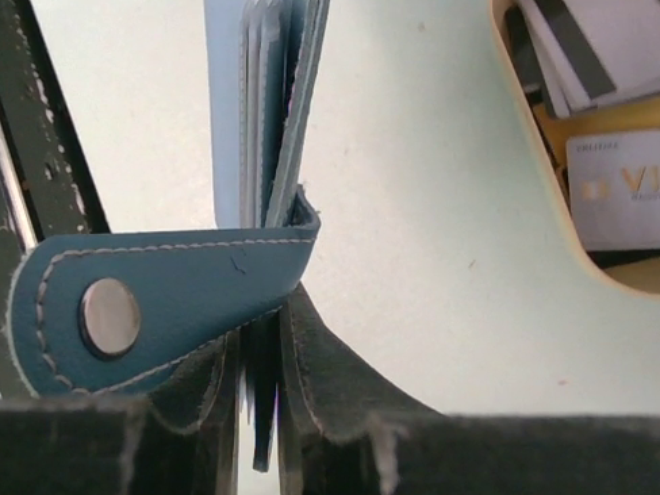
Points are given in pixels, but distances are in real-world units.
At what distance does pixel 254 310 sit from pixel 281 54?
1.71 inches

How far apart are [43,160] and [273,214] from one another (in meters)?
0.38

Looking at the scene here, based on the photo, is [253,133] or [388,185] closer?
[253,133]

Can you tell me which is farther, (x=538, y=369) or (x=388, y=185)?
(x=388, y=185)

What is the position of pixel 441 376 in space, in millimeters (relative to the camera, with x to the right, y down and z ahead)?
(61, 72, 336)

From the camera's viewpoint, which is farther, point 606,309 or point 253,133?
point 606,309

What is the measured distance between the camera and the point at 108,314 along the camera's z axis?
0.07 metres

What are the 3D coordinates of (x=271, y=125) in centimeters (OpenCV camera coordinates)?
(-1.0, -2.1, 10.0)

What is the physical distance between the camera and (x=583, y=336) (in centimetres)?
31.9

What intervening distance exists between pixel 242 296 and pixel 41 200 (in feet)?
1.26

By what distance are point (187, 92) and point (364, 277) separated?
0.583 feet

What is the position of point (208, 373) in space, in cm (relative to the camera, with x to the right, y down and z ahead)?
(-1.8, 1.9, 8.6)

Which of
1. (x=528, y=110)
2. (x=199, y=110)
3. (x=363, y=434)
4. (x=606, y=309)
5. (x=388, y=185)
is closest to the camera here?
(x=363, y=434)

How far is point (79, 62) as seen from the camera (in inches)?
16.57

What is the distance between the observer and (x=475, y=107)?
0.34m

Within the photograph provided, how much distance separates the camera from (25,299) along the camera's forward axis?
0.06 meters

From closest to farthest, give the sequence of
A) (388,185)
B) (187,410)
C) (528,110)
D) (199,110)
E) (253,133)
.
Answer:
(187,410) → (253,133) → (528,110) → (388,185) → (199,110)

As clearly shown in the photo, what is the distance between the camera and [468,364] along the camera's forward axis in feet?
1.09

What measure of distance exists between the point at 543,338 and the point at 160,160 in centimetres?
26.5

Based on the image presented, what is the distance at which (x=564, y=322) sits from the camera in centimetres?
32.2

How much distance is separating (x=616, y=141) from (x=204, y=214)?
0.787 ft

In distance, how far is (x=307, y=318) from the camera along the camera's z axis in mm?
115

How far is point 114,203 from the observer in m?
0.40
